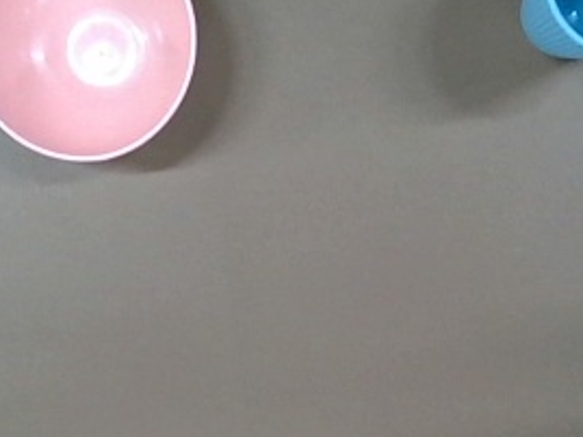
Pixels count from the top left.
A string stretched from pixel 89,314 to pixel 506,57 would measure three hundred ten millimetres.
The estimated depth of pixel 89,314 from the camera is five hundred fifty-one millimetres.
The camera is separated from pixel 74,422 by five hundred fifty-four millimetres.
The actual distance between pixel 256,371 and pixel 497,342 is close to one hundred fifty-seven millimetres.
